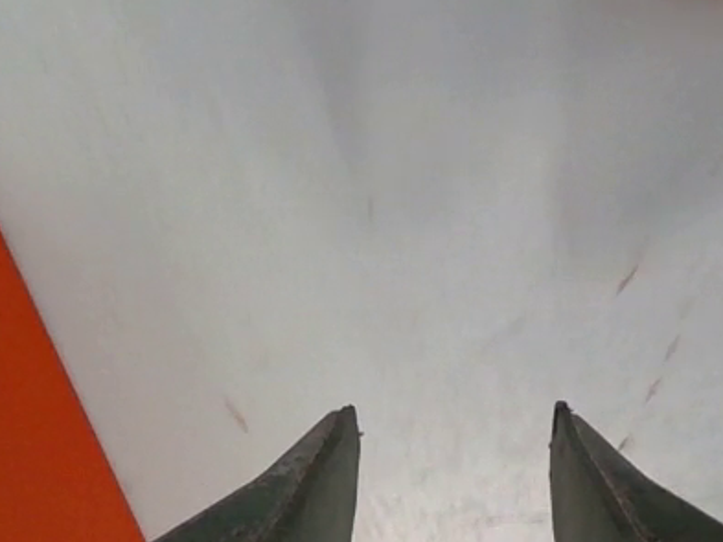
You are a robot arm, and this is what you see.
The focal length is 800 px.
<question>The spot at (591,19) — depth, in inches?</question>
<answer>The depth is 5.7 inches.</answer>
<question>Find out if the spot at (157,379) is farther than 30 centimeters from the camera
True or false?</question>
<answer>false</answer>
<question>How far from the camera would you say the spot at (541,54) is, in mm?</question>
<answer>It's roughly 150 millimeters from the lens.</answer>
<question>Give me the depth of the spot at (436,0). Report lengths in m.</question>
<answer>Roughly 0.153 meters from the viewpoint.</answer>
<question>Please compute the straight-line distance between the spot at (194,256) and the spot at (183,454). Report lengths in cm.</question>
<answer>About 5.9 centimeters, straight-line.</answer>
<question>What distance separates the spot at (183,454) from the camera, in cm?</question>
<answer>It's about 21.5 centimeters away.</answer>
